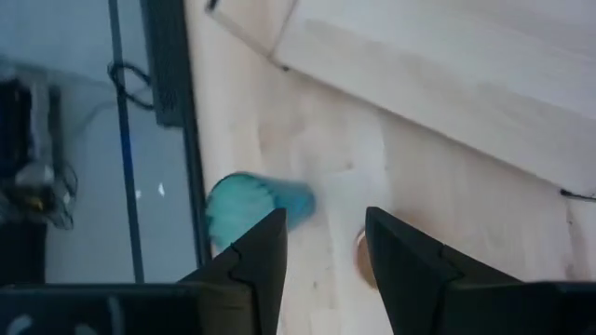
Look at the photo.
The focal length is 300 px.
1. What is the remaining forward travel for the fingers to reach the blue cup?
18 cm along the approach axis.
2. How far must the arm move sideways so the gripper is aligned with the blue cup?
6 cm to the left or so.
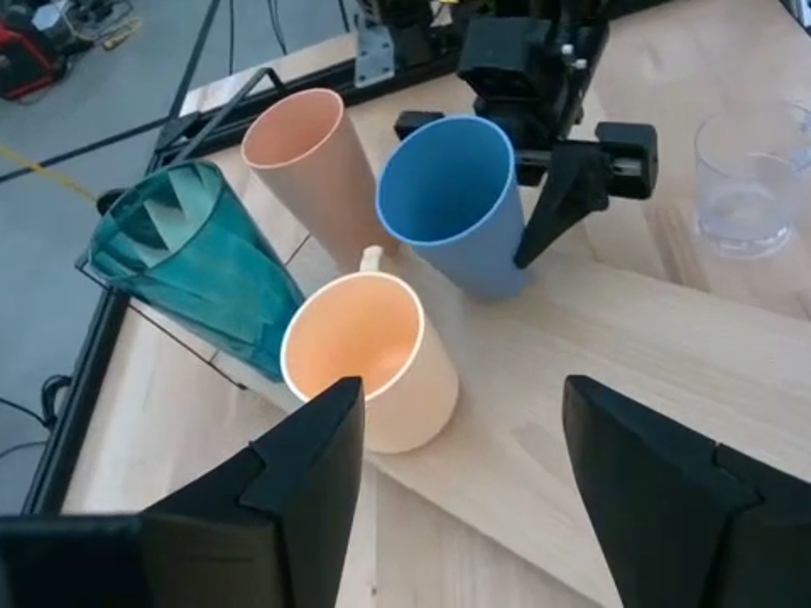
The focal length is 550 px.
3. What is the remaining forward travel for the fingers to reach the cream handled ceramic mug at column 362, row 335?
22 cm along the approach axis.
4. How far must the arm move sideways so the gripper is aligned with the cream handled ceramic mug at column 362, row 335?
4 cm to the left or so.
